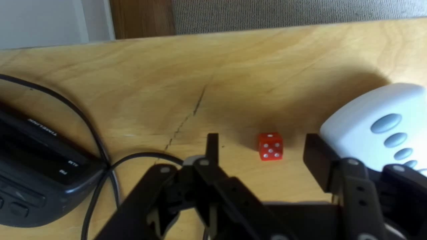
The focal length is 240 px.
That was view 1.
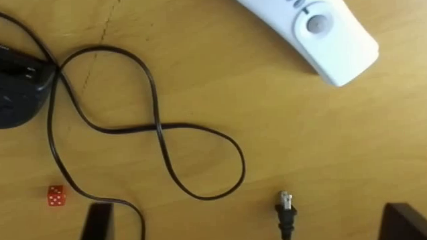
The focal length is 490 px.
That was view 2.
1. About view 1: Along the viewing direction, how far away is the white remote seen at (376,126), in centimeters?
About 14.1 cm from the camera.
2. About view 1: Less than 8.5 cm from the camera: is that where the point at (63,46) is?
No.
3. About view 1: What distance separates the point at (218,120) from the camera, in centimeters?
It's roughly 17.5 cm from the lens.
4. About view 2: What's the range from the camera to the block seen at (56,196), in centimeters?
Estimated at 47.8 cm.
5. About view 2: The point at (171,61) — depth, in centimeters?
Its depth is about 42.3 cm.
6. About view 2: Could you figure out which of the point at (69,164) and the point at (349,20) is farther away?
The point at (69,164) is further away.
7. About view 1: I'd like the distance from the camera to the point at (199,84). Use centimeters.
It's about 16.8 cm away.
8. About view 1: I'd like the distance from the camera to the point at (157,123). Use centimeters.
Approximately 17.7 cm.
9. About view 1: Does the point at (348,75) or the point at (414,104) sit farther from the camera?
The farther one is the point at (348,75).
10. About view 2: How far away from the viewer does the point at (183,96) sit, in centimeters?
Maybe 44.3 cm.
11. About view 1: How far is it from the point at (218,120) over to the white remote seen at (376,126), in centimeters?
9.7 cm or so.
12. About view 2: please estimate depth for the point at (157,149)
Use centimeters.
Depth: 47.1 cm.
